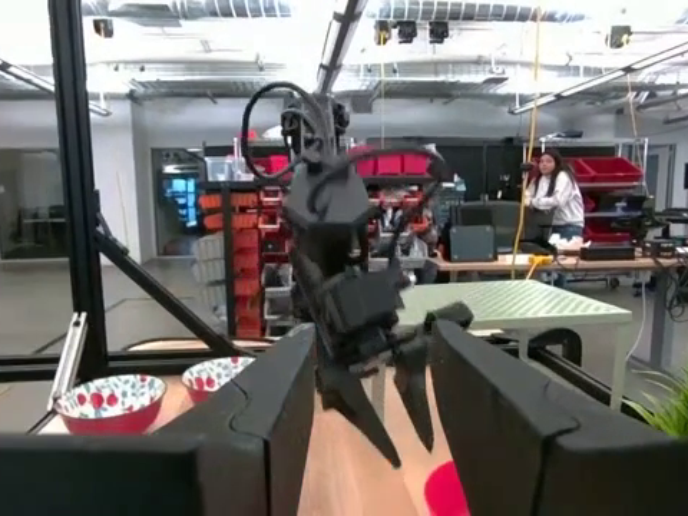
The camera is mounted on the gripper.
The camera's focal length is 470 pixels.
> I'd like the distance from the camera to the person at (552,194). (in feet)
Somewhere near 10.4 feet.
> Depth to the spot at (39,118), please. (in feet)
Somewhere near 15.6 feet.
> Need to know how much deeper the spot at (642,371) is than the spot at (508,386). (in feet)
by 9.1 feet
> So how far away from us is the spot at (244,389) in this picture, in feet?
0.2 feet or so.
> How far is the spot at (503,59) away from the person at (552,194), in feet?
Roughly 6.9 feet in a straight line.
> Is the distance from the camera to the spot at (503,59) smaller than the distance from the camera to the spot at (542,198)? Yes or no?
no
